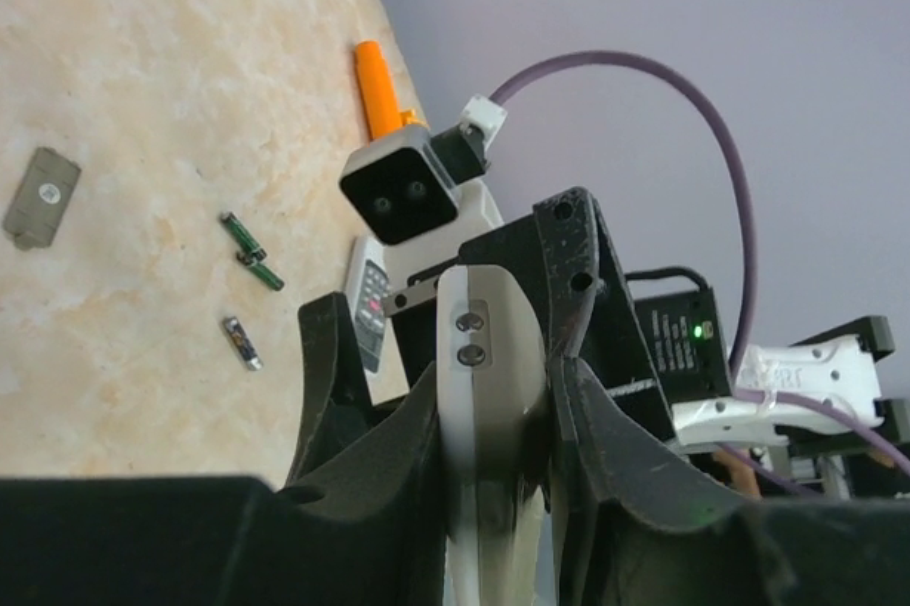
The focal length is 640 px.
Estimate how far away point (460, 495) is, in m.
0.11
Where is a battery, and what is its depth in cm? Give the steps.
Pixel: (231, 327)
Opposite edges: (226, 317), (258, 369)
Size in the image = √((258 − 226)² + (369 − 317)²) = 61 px
True size ≈ 4.4 cm
Depth = focal length × true size ÷ size in the image = 640 × 4.4 ÷ 61 = 46.2 cm
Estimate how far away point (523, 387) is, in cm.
11.3
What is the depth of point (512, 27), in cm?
77.1
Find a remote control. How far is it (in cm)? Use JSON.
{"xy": [367, 275], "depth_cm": 59.5}
